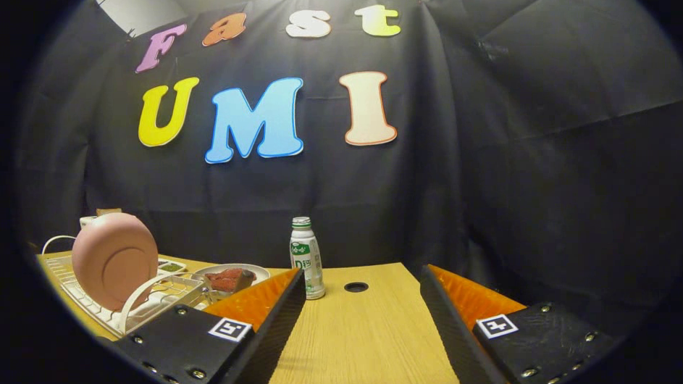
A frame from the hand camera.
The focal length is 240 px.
> depth from camera for the spot at pixel (474,195)
0.611 m or so.
> Where along the depth axis is the spot at pixel (301,80), counting from the camera?
That's 0.682 m.
> How far is the spot at pixel (196,136) from where the picture was taken?
0.685 m.
